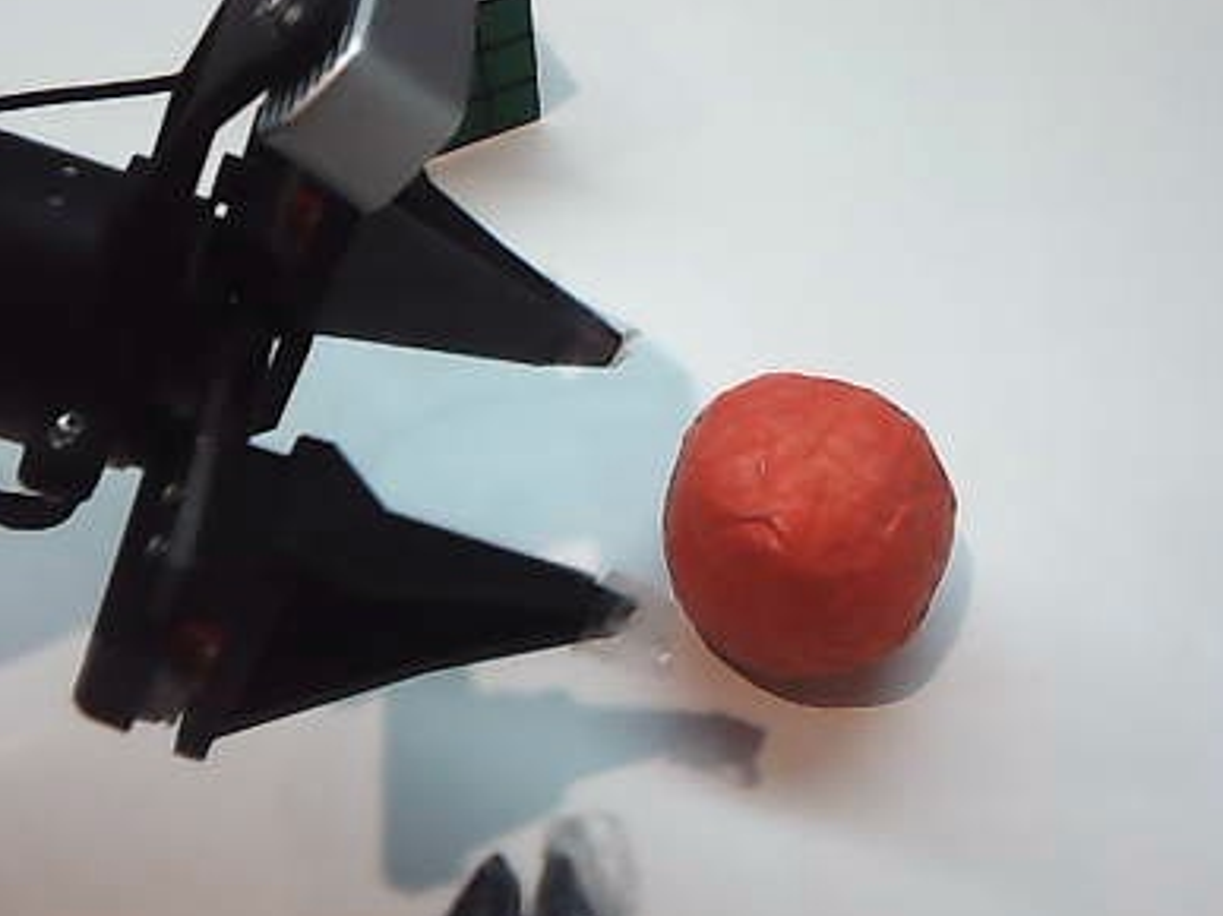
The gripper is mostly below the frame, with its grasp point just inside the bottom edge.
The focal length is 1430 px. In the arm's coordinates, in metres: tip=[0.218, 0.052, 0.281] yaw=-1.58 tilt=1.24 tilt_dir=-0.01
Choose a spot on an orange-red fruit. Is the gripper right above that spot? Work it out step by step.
Orange-red fruit: at (810, 500)
Where the gripper would land: below the image
Error right in the image ≈ 0.038 m
Error up in the image ≈ 0.144 m
Image right, in the arm's axes = (cos(yaw), sin(yaw)) = (cos(-1.58), sin(-1.58)) = (-0.009, -1.000)
Image up, in the arm's axes = (-sin(yaw), cos(yaw)) = (1.000, -0.009)
Move = error right * image right + error up * image up = 0.038 * (-0.009, -1.000) + 0.144 * (1.000, -0.009) = (0.144, -0.039) m
Target = tip + move = (0.218, 0.052) + (0.144, -0.039) = (0.362, 0.013) m
Length of the move = sqrt(0.144^2 + (-0.039)^2) = 0.149 m
Lined up (within 0.02 m)? 0.149 >= 0.02, so no
